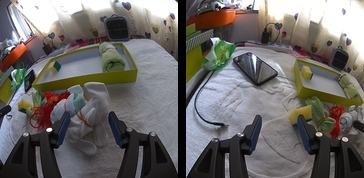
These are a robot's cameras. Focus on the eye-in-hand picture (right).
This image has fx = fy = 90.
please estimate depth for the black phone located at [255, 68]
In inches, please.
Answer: 10.2 in.
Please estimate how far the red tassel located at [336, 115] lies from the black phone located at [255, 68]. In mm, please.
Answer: 252 mm.
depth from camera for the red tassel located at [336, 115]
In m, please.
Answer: 0.179 m.
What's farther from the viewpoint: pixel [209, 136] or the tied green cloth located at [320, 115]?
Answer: The tied green cloth located at [320, 115].
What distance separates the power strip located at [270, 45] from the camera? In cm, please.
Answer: 43.3 cm.
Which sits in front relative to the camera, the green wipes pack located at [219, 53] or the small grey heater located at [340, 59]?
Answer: The green wipes pack.
